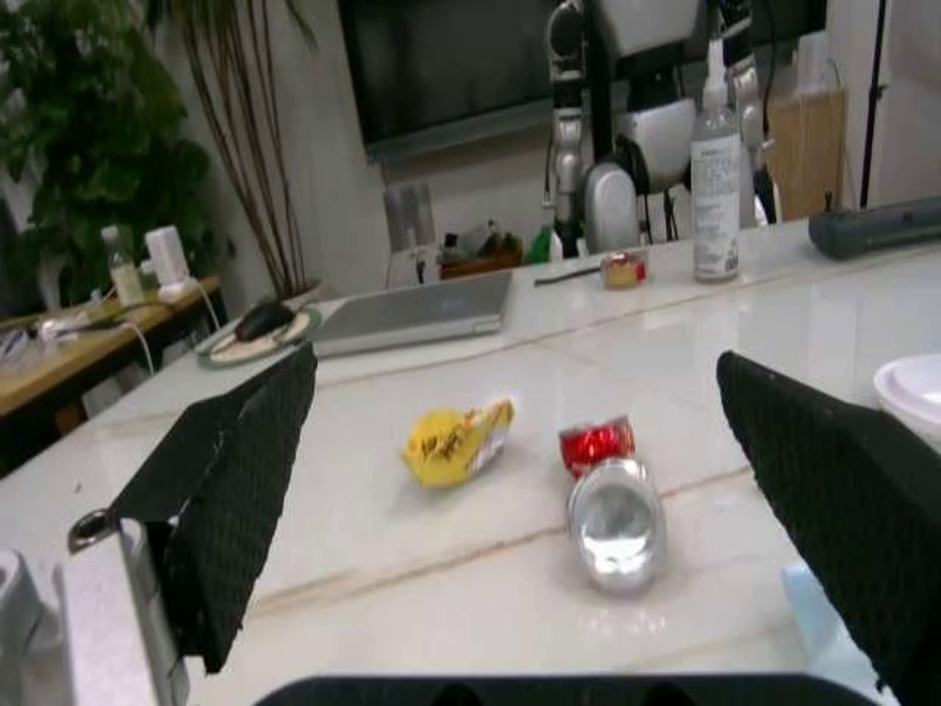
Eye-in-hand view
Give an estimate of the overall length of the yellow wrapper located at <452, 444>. 8.8 centimetres
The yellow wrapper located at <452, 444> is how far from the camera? 38.1 centimetres
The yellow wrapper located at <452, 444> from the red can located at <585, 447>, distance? 10.5 centimetres
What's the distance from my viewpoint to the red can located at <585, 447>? 34.1 centimetres
